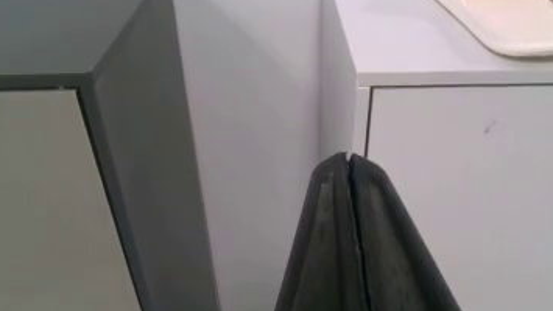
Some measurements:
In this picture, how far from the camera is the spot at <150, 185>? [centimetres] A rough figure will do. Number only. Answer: 46
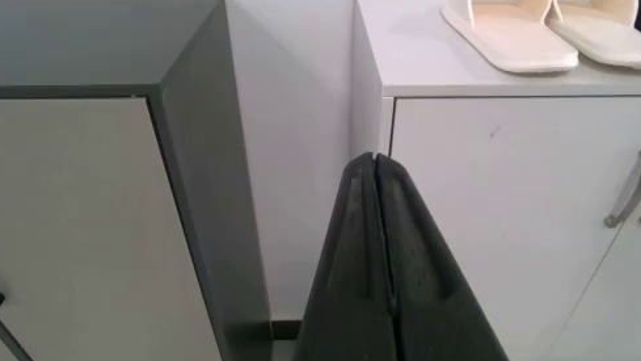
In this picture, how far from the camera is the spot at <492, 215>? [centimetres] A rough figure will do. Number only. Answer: 40
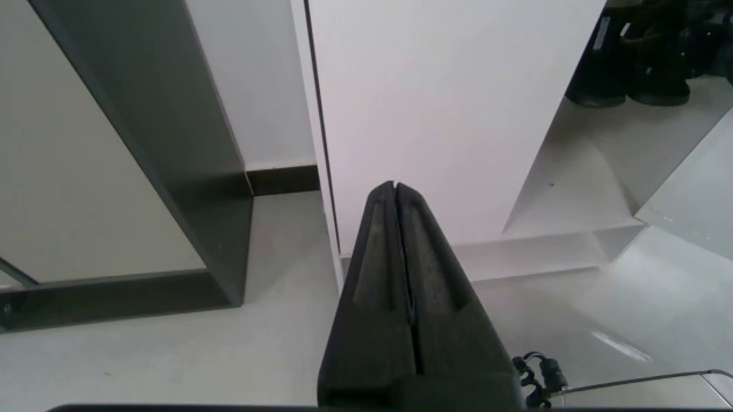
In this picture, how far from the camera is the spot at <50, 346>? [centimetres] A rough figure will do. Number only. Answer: 61
